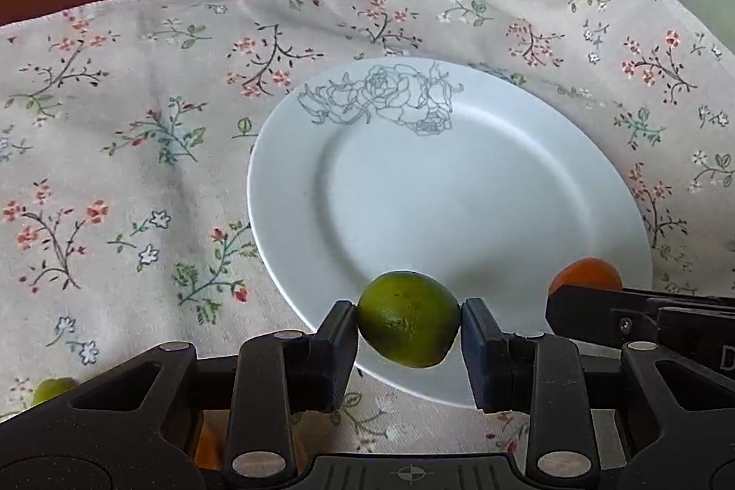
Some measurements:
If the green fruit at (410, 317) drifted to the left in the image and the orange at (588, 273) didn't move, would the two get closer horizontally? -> No.
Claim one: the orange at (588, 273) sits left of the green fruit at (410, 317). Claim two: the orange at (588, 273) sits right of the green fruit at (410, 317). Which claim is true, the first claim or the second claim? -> The second claim.
